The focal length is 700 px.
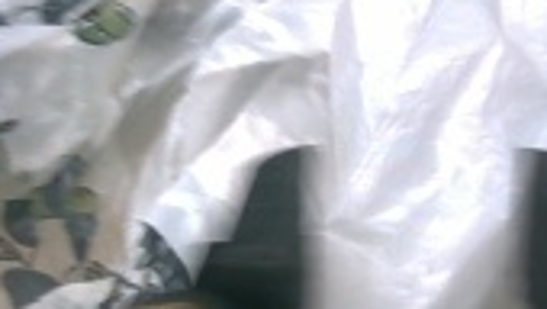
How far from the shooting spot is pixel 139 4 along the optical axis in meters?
0.219

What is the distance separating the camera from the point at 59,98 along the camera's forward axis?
0.712ft

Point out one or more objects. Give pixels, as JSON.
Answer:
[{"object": "bag", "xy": [432, 46]}]

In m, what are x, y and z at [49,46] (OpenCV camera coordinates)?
(-0.066, -0.032, 0.218)

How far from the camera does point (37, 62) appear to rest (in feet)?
0.712

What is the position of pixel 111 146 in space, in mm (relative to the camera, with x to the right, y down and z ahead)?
(-47, -2, 215)

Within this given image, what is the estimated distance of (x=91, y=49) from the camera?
0.715 feet

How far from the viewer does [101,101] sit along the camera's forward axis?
0.216m

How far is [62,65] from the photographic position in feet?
0.713

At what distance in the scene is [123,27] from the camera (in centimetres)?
21.8

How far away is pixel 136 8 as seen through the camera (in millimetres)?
219
